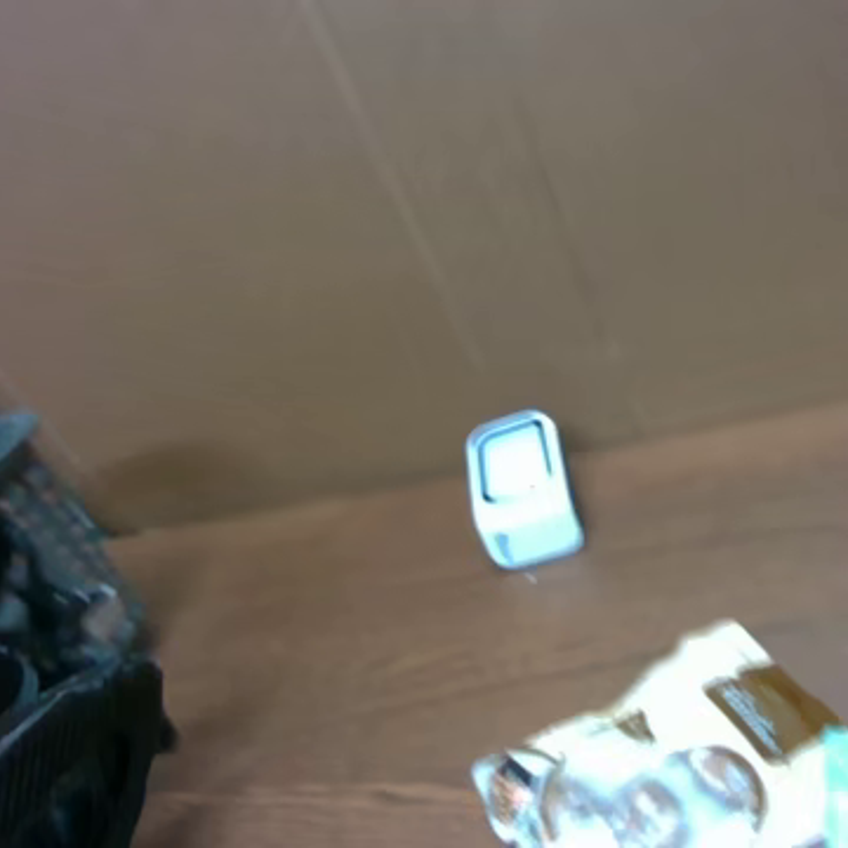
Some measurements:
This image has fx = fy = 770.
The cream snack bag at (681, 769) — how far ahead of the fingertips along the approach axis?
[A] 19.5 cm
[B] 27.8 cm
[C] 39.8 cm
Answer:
B
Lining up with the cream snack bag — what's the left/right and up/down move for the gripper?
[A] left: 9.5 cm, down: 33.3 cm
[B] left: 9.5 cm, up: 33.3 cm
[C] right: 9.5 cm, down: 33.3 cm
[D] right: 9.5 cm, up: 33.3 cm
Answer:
C
